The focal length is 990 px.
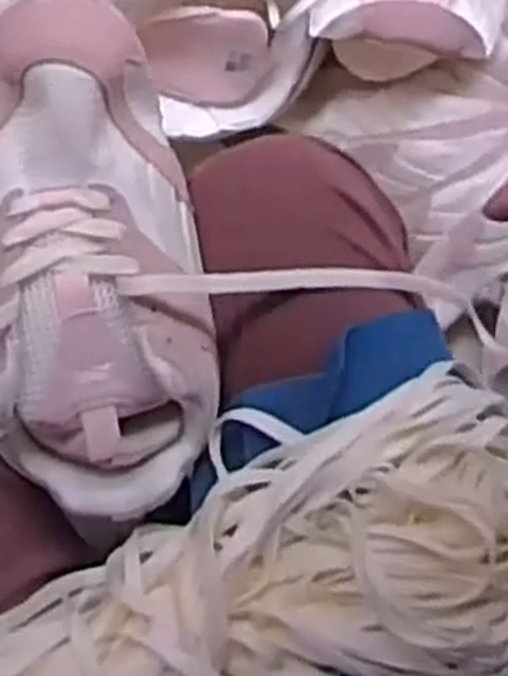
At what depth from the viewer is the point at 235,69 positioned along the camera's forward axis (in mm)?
846

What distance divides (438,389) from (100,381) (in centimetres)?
16.5

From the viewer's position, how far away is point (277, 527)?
47.1cm

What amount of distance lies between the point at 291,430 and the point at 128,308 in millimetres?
100

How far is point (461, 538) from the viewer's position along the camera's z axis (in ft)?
1.50

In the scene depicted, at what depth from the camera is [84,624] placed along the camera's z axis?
1.537 feet

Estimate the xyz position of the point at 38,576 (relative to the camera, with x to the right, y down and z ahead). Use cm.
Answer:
(-10.8, 11.7, 49.7)

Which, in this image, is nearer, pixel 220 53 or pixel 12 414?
pixel 12 414

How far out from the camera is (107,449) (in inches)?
18.15

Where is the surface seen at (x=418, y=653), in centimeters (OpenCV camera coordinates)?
(7.2, 14.0, 46.7)

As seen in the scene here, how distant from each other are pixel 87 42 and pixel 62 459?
7.89 inches

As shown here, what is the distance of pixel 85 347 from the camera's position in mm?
447

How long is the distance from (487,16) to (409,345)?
44.4 cm

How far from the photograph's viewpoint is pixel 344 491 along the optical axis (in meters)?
0.47

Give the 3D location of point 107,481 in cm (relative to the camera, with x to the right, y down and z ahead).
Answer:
(-7.3, 6.9, 48.9)

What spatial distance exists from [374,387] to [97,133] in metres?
0.18

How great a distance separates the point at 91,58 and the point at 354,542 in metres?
0.25

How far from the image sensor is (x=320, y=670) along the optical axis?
0.47 metres

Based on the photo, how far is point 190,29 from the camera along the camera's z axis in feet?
2.60
